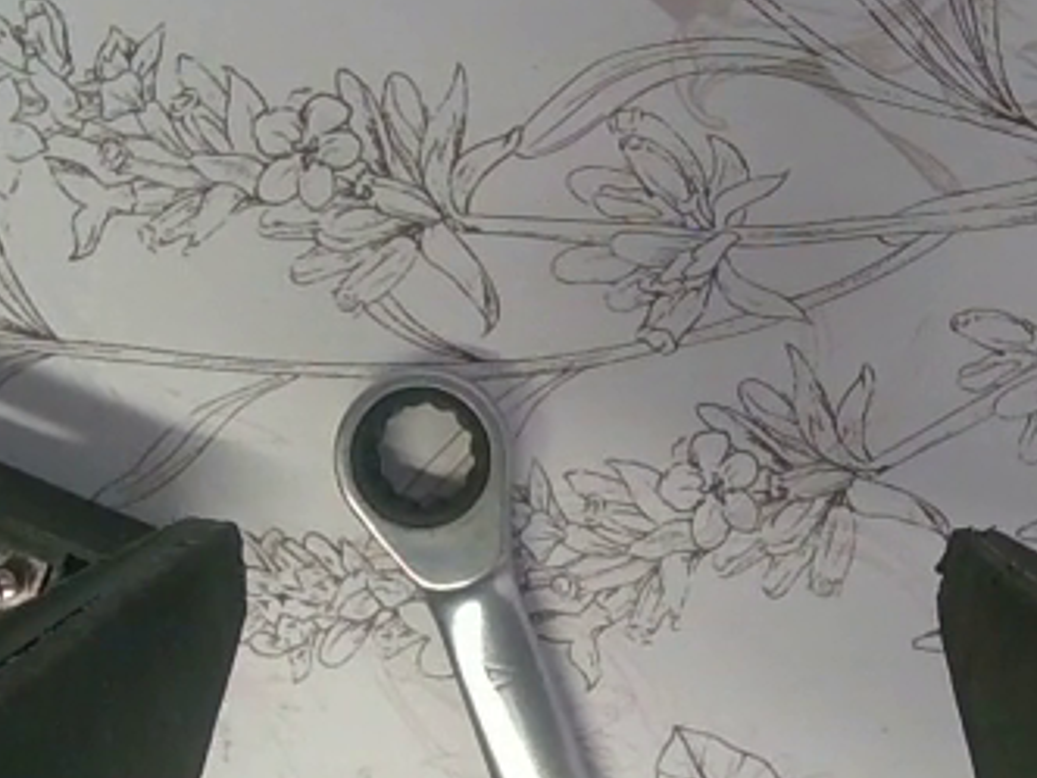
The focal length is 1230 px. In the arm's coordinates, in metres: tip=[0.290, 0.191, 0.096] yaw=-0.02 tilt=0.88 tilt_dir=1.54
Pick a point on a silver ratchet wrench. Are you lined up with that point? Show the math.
Silver ratchet wrench: pixel (445, 526)
Where the gripper would land if it went straight down: (577, 502)
Offset right in the image ≈ -0.025 m
Offset up in the image ≈ -0.003 m
Image right, in the arm's axes = (cos(yaw), sin(yaw)) = (cos(-0.02), sin(-0.02)) = (1.000, -0.020)
Image up, in the arm's axes = (-sin(yaw), cos(yaw)) = (0.020, 1.000)
Move = offset right · image right + offset up · image up = -0.025 · (1.000, -0.020) + (-0.003) · (0.020, 1.000) = (-0.025, -0.003) m
Goal = tip + move = (0.290, 0.191) + (-0.025, -0.003) = (0.265, 0.188) m
Distance to move = √((-0.025)² + (-0.003)²) = 0.025 m
Lined up (within 0.02 m)? 0.025 ≥ 0.02, so no
